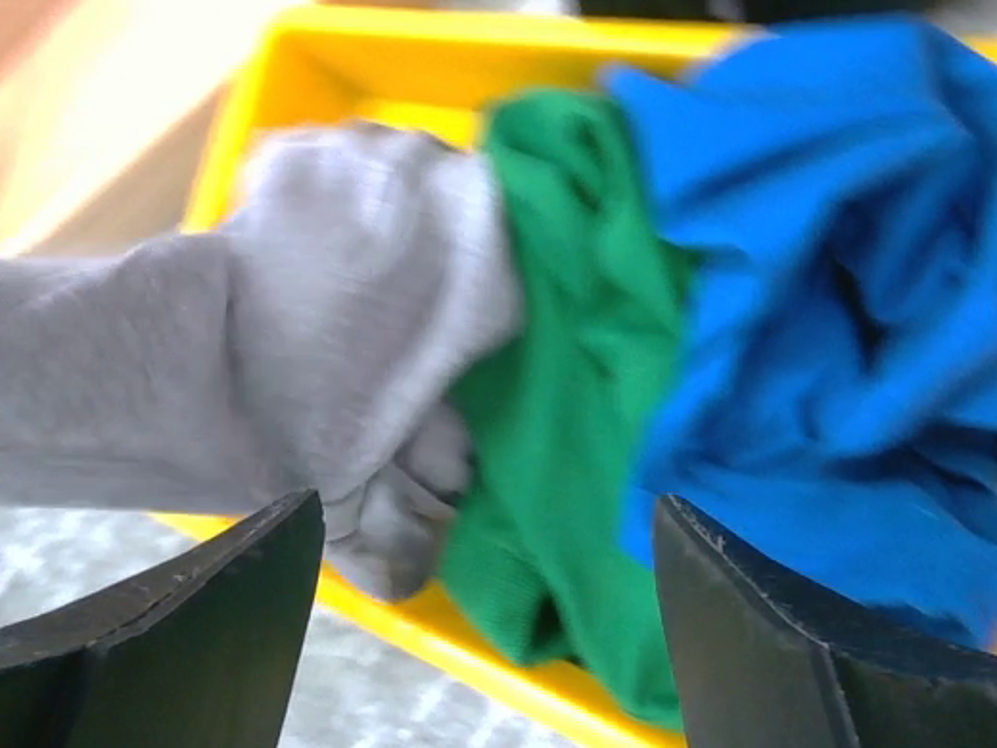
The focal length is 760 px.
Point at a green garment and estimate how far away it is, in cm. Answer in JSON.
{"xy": [556, 407], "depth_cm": 25.5}
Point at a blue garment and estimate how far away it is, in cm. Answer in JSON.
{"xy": [863, 183], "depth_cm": 18.8}
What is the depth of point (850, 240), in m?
0.23
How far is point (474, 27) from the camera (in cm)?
30.5
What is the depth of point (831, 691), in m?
0.06
